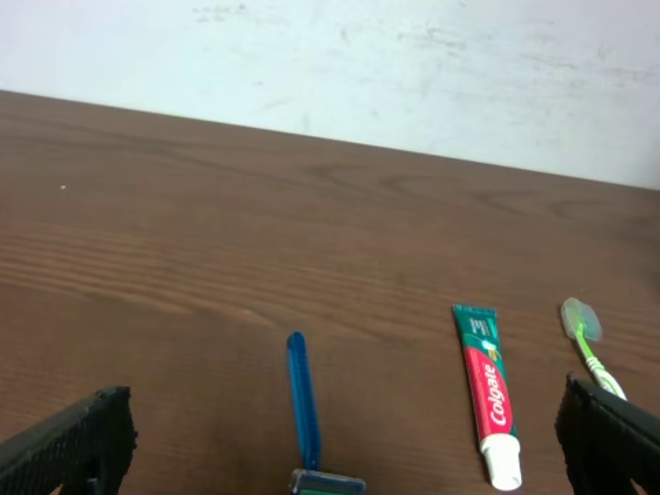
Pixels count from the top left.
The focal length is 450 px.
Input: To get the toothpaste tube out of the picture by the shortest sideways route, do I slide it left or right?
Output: right
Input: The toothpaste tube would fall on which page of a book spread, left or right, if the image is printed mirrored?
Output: left
